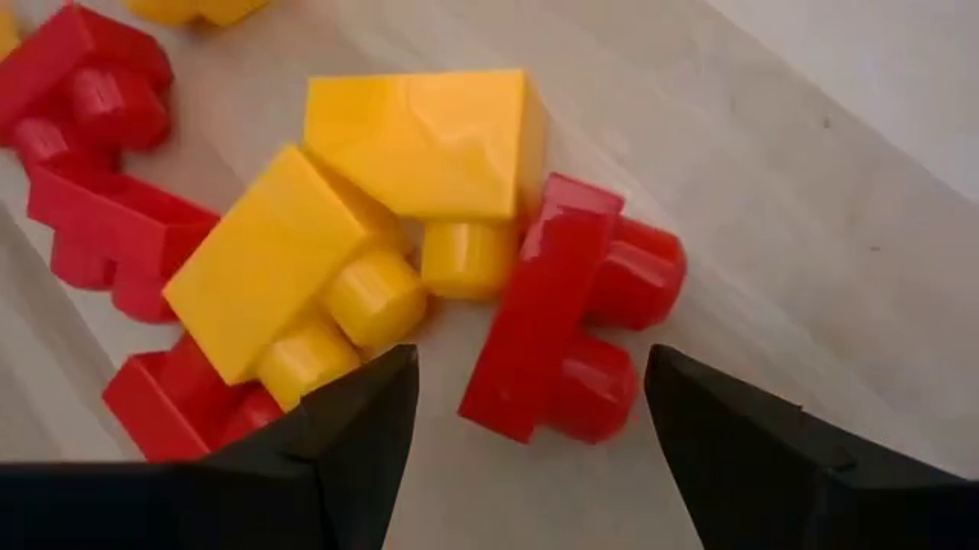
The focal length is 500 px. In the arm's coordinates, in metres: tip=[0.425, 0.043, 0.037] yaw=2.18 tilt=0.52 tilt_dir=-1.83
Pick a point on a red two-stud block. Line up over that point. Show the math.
Red two-stud block: at (574, 327)
Spot straight below the gripper: (553, 356)
Offset right in the image ≈ 0.005 m
Offset up in the image ≈ 0.007 m
Image right, in the arm's axes = (cos(yaw), sin(yaw)) = (cos(2.18), sin(2.18)) = (-0.572, 0.820)
Image up, in the arm's axes = (-sin(yaw), cos(yaw)) = (-0.820, -0.572)
Move = offset right · image right + offset up · image up = 0.005 · (-0.572, 0.820) + 0.007 · (-0.820, -0.572) = (-0.009, 0.000) m
New position = tip + move = (0.425, 0.043) + (-0.009, 0.000) = (0.416, 0.043) m
Distance to move = √((-0.009)² + 0.000²) = 0.009 m
Already lined up (within 0.02 m)? 0.009 < 0.02, so yes
